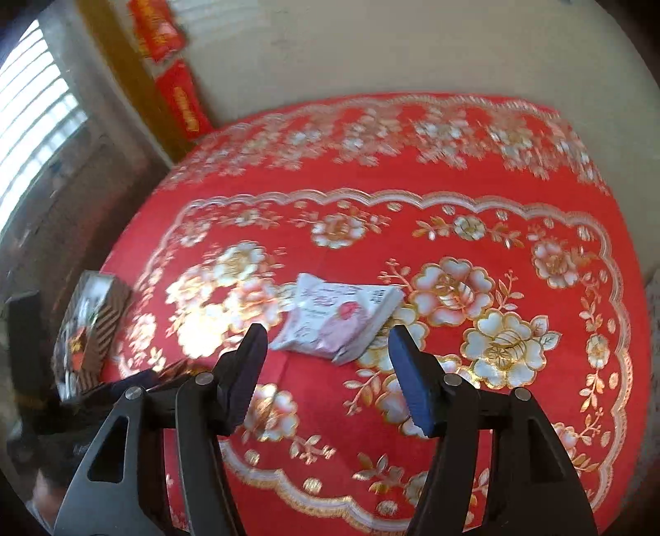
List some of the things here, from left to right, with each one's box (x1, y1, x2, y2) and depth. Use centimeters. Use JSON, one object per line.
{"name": "red floral tablecloth", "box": [103, 94, 649, 536], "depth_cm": 16.2}
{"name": "red paper decoration", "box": [156, 59, 213, 140], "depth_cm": 47.6}

